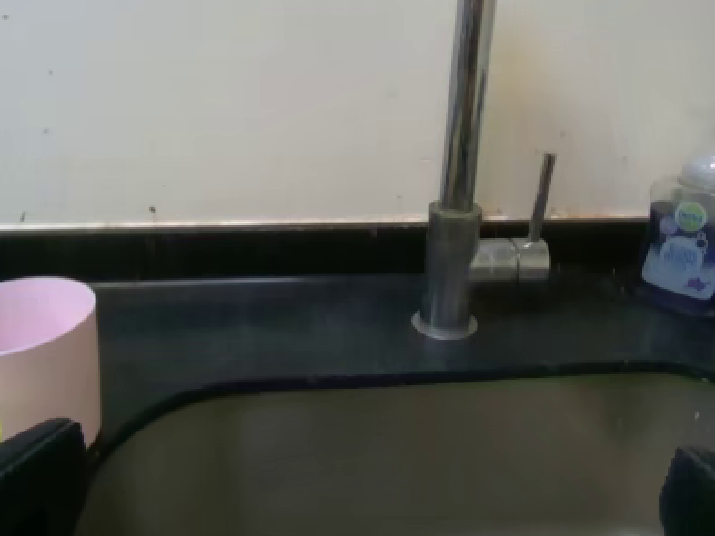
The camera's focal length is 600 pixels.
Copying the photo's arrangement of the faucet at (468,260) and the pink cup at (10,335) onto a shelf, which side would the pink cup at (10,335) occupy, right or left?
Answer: left
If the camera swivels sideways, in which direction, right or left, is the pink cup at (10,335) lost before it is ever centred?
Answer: right
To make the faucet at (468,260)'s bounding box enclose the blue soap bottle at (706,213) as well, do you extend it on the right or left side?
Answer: right
